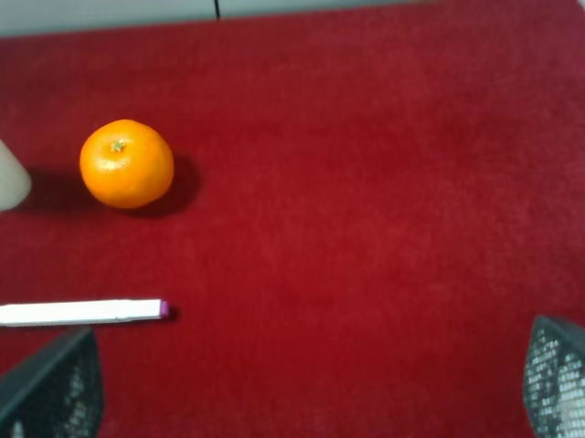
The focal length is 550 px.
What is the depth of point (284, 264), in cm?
45.6
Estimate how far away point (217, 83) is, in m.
0.553
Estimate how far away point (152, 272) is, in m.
0.454
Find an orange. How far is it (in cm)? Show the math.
Position in the image: (126, 166)
Endpoints: (85, 184), (166, 144)
Apparent size = sqrt((166 - 85)^2 + (184 - 144)^2) = 90 px
Actual size: about 7.3 cm
Distance = focal length * actual size / apparent size = 550 * 7.3 / 90 = 44.6 cm
